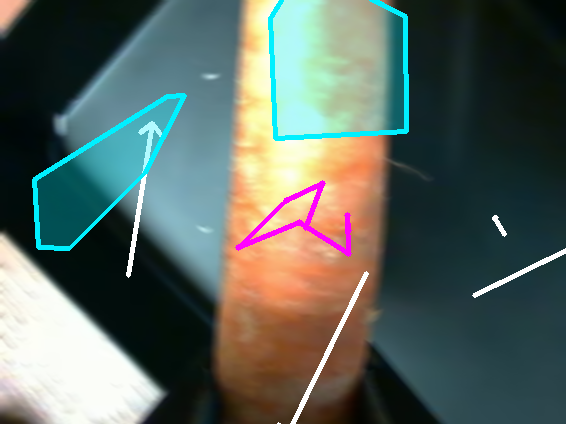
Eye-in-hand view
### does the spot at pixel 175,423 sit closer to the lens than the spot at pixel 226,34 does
yes

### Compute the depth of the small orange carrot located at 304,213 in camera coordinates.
Depth: 69 mm.

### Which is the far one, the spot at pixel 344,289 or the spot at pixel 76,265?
It would be the spot at pixel 76,265.

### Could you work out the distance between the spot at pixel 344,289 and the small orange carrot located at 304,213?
The distance is about 15 mm.

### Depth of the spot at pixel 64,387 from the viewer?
187 mm from the camera.

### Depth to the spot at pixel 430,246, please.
Close to 167 mm.

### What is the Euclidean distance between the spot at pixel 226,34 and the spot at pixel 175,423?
My estimate is 141 mm.

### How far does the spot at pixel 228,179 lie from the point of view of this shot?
Somewhere near 170 mm.

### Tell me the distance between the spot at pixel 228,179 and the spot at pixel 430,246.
I'd say 82 mm.

